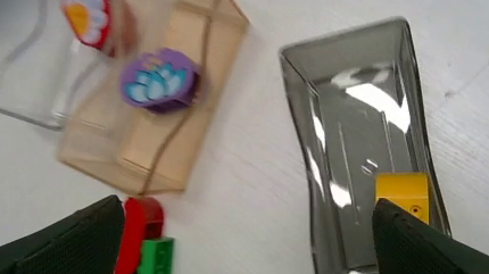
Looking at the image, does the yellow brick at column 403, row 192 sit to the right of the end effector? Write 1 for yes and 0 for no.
1

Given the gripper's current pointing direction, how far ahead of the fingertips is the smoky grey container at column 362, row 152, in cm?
roughly 12.8cm

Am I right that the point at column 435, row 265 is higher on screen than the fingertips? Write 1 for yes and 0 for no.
0

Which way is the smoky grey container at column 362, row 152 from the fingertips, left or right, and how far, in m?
0.076m to the right

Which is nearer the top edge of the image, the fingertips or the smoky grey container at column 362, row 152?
the smoky grey container at column 362, row 152

